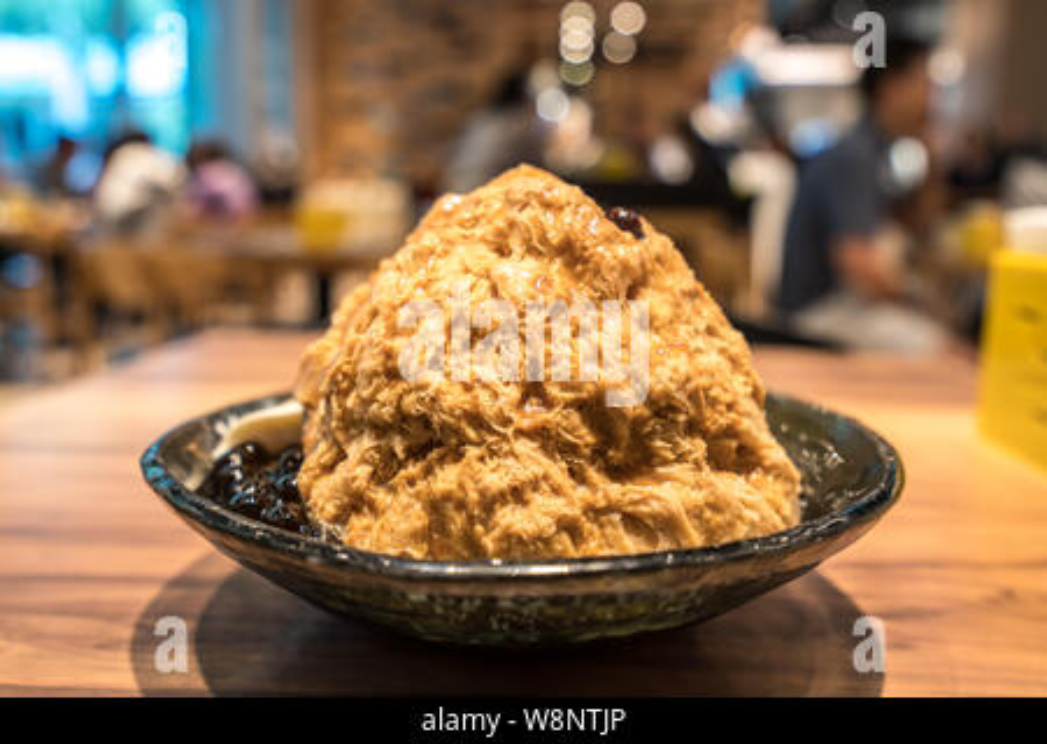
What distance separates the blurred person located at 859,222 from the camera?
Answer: 3.642 m
